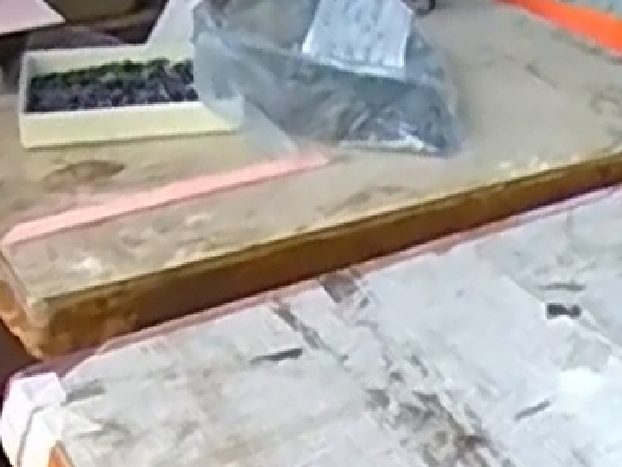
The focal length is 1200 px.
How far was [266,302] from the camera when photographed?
605 millimetres

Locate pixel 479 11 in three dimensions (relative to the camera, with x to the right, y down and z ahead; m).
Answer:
(0.140, -0.185, 0.987)

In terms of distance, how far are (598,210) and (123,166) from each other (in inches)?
11.22

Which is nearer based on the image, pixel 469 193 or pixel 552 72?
pixel 469 193

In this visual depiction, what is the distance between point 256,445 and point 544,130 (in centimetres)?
34.1

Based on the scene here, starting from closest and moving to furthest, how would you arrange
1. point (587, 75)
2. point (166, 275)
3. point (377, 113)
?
point (166, 275) < point (377, 113) < point (587, 75)

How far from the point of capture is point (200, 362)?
563 millimetres

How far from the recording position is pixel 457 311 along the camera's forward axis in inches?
23.50

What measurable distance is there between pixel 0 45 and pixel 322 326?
40.9 centimetres

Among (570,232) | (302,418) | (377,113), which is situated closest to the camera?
(302,418)

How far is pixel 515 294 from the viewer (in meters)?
0.612

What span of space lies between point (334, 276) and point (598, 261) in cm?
14.4

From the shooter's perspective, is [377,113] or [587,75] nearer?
[377,113]

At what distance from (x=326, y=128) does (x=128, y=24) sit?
1.022ft

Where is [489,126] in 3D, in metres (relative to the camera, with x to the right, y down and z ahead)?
(0.115, -0.068, 0.762)

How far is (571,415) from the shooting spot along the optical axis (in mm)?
528

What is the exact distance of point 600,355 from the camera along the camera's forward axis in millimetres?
568

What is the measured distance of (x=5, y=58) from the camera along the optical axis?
0.896 m

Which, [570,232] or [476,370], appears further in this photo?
[570,232]

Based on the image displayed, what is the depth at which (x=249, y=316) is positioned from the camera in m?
0.595

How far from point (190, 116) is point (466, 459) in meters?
0.331

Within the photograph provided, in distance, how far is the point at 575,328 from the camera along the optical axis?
586 millimetres

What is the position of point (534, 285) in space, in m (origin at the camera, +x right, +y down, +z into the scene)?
(0.117, 0.027, 0.620)
